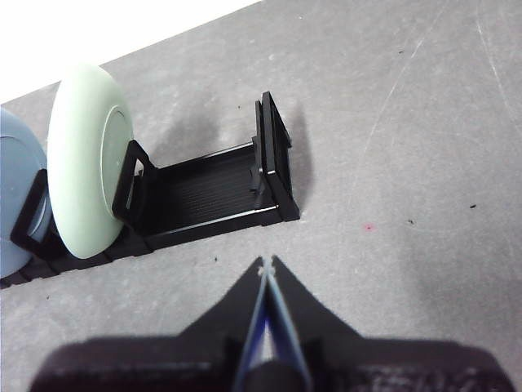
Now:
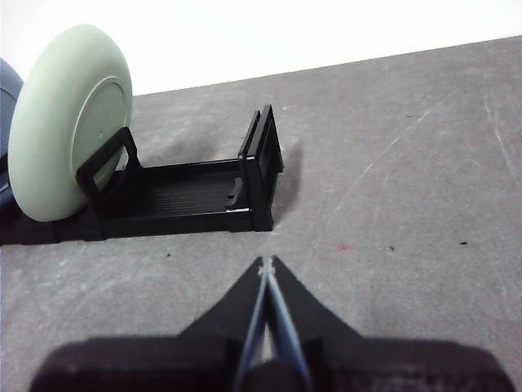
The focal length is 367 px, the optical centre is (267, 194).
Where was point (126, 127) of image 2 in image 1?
[133, 140]
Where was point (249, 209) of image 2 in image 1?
[276, 206]
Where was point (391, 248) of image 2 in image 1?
[411, 222]
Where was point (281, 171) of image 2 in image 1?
[290, 145]
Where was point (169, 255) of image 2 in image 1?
[216, 259]
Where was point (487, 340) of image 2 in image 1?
[501, 300]
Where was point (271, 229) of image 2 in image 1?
[299, 217]
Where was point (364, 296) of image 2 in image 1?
[396, 274]
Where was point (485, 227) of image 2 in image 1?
[491, 185]
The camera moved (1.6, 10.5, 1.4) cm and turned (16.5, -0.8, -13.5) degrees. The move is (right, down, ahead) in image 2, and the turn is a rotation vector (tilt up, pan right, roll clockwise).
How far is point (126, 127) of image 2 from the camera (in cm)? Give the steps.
Same point in image 1: (133, 140)
Lens distortion: small
Corrected for the turn = (133, 140) rotated by (-16.5, 0.8, 13.5) degrees = (144, 217)
Shift in y = 217 - 127 = 90 px
Pixels from centre = 217 - 194 = 23 px
Depth = (focal length × move down - pixels from centre × move ahead) / shift = (367 × 10.5 - 23 × 1.4) / 90 = (3853.5 - 32.2) / 90 = 3821.3 / 90 = 42.5 cm
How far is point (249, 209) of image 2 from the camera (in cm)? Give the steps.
Same point in image 1: (276, 206)
Lens distortion: small
Corrected for the turn = (276, 206) rotated by (-16.5, 0.8, 13.5) degrees = (266, 317)
Shift in y = 317 - 209 = 108 px
Pixels from centre = 317 - 194 = 123 px
Depth = (focal length × move down - pixels from centre × move ahead) / shift = (367 × 10.5 - 123 × 1.4) / 108 = (3853.5 - 172.2) / 108 = 3681.3 / 108 = 34.1 cm
